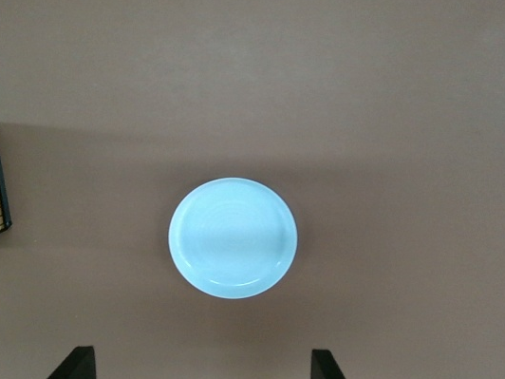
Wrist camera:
> I'd like to know the width of the plate at pixel x=232, y=235. In cm, please.
Approx. 18.9 centimetres.
> I want to know how far the plate at pixel x=232, y=235 is from the camera. In cm, please.
Approx. 54.9 centimetres.
